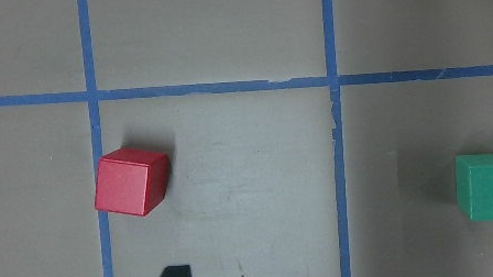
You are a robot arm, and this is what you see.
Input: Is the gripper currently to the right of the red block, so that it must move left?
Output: Yes
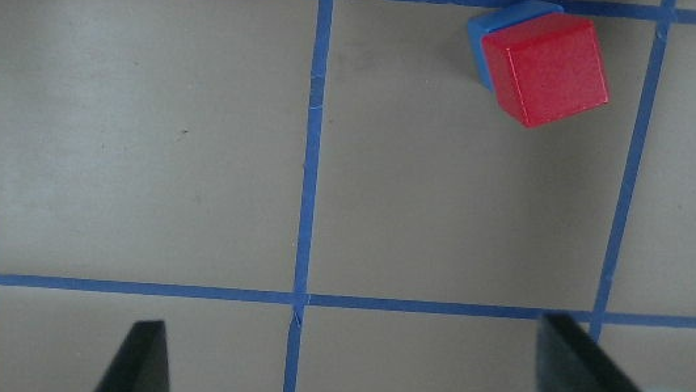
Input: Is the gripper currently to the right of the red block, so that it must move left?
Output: No
